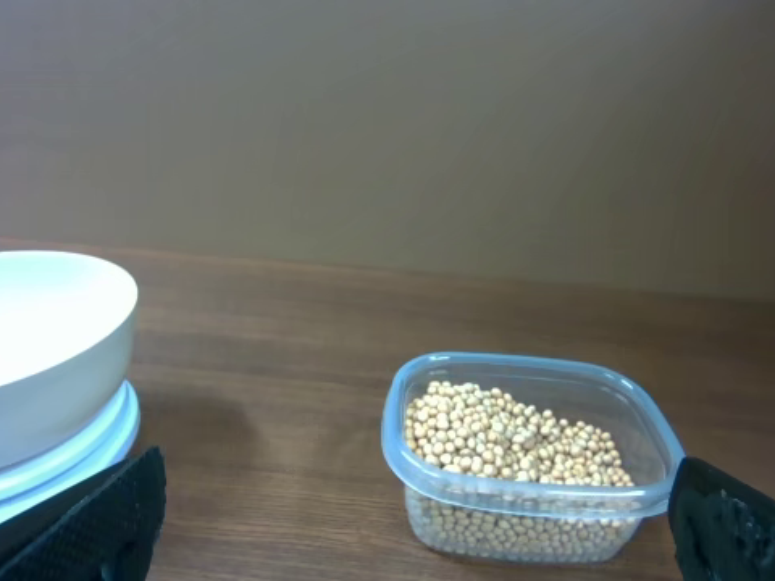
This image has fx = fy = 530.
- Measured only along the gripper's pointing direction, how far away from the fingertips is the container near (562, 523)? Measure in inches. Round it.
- It's 5 inches.
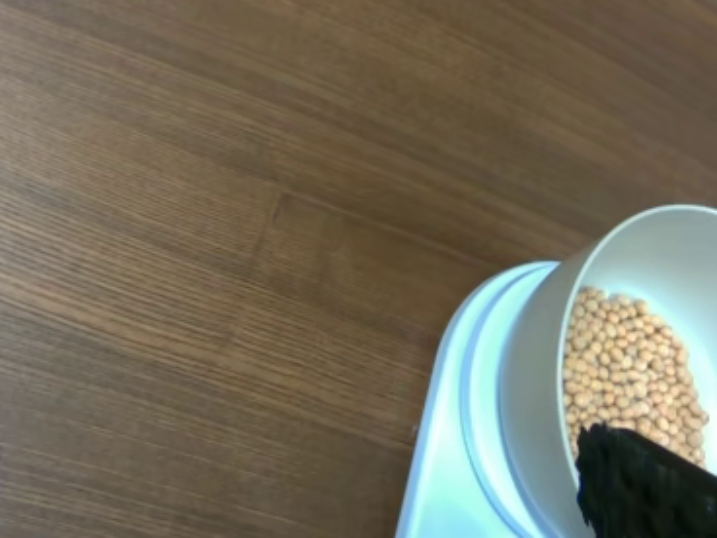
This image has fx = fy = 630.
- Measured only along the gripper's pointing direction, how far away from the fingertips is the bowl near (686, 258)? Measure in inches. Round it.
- It's 7 inches.
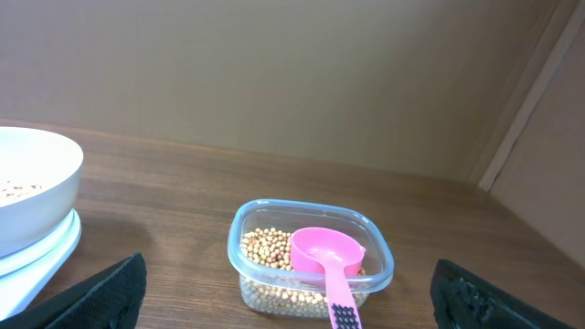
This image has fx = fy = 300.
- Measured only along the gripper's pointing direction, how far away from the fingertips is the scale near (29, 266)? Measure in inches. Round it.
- It's 5 inches.
